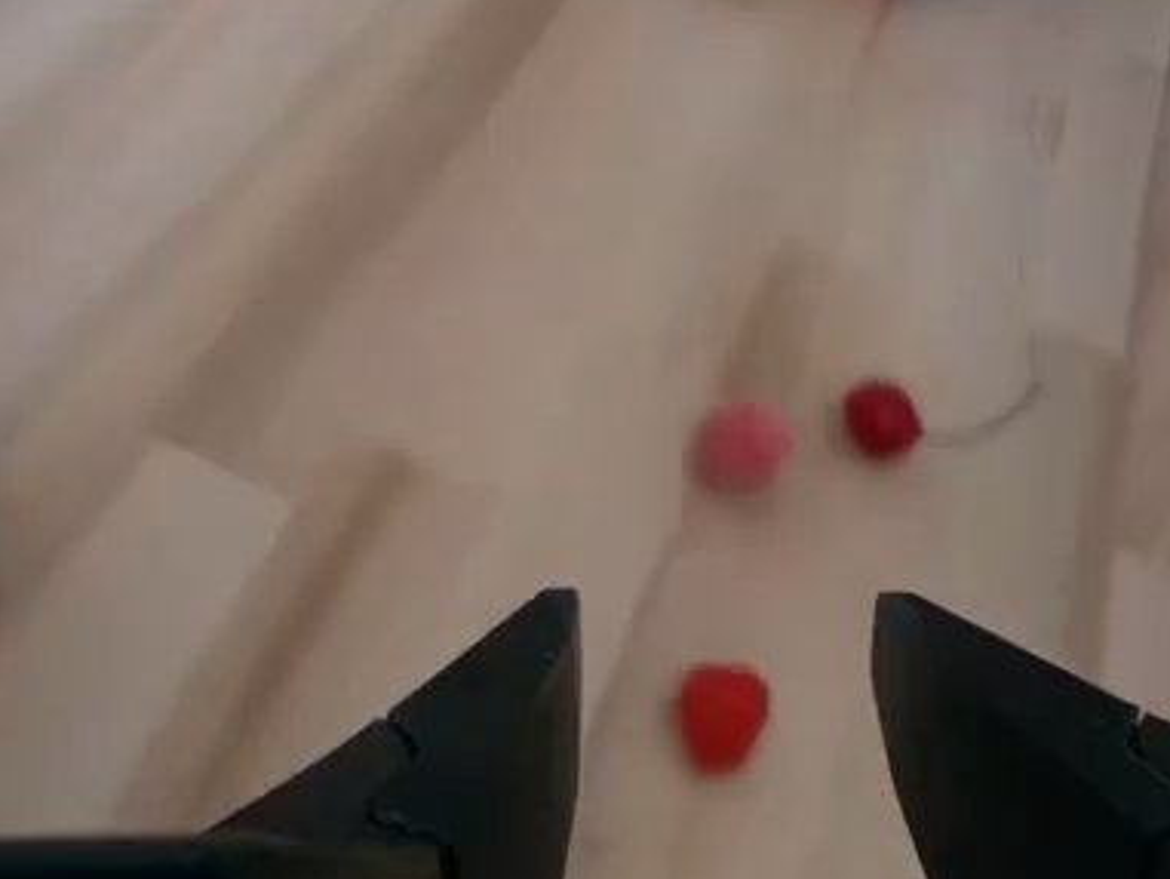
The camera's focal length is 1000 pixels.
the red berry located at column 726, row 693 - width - 2.3 cm
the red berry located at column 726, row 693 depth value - 25.2 cm
